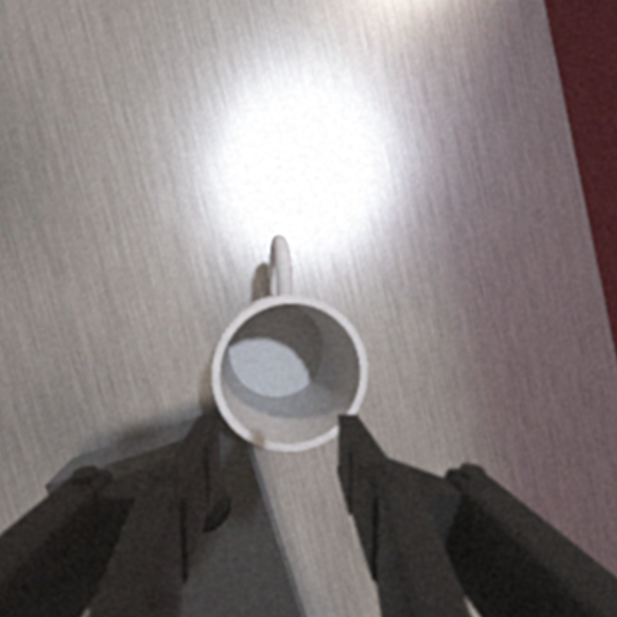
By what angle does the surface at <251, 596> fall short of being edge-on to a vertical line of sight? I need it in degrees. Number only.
90
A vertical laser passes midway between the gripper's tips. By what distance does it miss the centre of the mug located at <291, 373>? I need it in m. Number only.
0.02
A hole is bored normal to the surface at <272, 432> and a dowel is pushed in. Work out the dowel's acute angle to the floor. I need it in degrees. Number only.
1
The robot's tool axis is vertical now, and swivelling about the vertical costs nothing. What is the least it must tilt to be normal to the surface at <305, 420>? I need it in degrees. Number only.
89
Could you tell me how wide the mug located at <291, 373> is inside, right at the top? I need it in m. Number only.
0.08
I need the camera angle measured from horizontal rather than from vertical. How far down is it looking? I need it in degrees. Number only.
79
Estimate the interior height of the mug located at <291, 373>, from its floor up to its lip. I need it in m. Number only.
0.09
